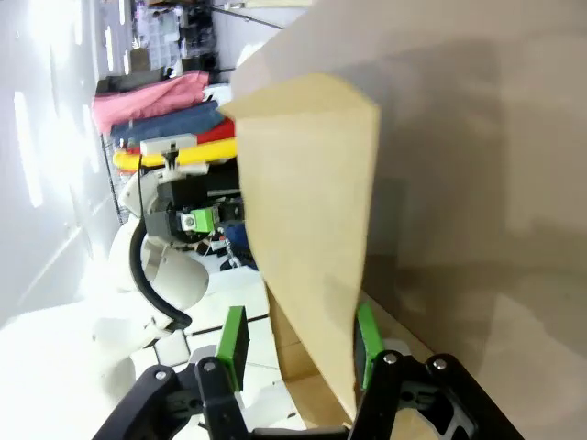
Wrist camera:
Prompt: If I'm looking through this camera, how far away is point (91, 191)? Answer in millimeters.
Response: 4265mm

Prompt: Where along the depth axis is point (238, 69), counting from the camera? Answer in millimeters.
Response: 624mm

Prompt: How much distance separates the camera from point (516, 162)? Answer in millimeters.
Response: 128mm

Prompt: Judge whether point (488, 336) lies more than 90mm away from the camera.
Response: yes

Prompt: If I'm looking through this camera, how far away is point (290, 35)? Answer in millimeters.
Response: 342mm

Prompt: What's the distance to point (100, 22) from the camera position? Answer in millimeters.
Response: 5166mm

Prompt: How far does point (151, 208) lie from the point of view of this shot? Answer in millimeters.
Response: 427mm

